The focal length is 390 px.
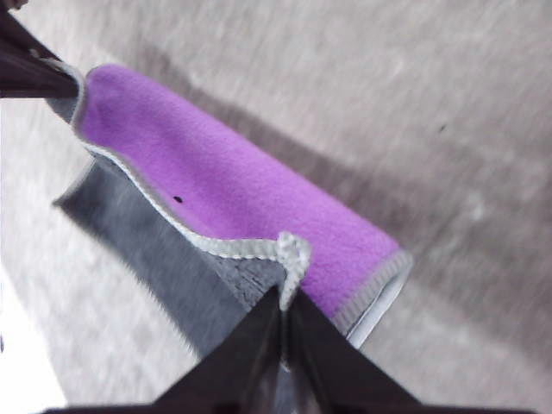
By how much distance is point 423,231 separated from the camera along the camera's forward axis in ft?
0.487

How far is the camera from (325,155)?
177mm

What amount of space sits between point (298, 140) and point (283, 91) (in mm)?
27

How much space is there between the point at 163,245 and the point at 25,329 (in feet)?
0.878

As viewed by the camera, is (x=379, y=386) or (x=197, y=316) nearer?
(x=379, y=386)

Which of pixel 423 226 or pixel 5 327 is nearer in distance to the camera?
pixel 423 226

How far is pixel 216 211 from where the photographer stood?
0.184 meters

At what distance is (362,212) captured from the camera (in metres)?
0.164

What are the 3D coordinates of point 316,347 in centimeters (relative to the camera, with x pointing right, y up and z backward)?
(0.7, -3.1, -8.5)

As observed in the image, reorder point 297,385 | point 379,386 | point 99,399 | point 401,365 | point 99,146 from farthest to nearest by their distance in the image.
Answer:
point 99,399, point 99,146, point 401,365, point 297,385, point 379,386

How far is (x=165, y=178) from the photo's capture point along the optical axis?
20.7 centimetres

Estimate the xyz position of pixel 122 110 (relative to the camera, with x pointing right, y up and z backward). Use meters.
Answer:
(-0.095, 0.056, -0.230)

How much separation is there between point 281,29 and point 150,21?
0.408 ft

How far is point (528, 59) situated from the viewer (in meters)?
0.128

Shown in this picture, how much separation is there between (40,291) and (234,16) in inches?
12.77

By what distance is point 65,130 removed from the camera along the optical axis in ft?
1.152

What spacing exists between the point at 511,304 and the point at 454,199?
39mm

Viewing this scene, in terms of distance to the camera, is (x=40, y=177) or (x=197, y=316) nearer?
(x=197, y=316)

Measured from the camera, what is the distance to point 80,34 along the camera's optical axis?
339mm

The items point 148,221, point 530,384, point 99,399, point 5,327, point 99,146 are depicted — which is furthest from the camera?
point 5,327

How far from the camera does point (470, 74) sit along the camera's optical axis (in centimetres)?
13.9

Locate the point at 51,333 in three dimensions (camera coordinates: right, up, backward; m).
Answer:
(-0.214, -0.118, -0.361)

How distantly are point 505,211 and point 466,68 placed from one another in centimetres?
5.3
